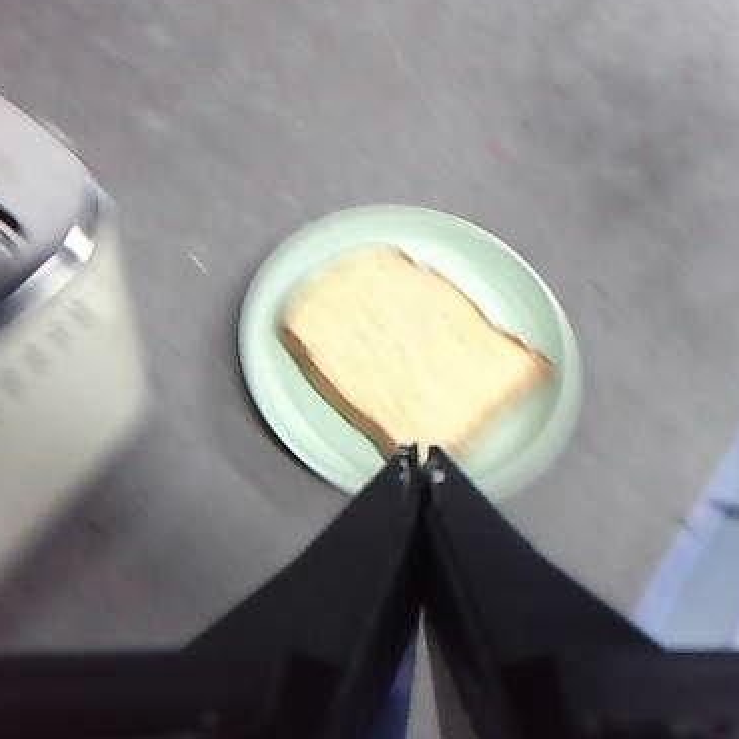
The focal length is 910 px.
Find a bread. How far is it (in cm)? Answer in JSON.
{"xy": [379, 331], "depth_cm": 55.5}
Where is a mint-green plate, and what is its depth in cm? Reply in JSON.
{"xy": [521, 441], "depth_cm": 54.2}
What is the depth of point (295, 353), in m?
0.550
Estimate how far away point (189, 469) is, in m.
0.509
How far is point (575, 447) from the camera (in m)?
0.551
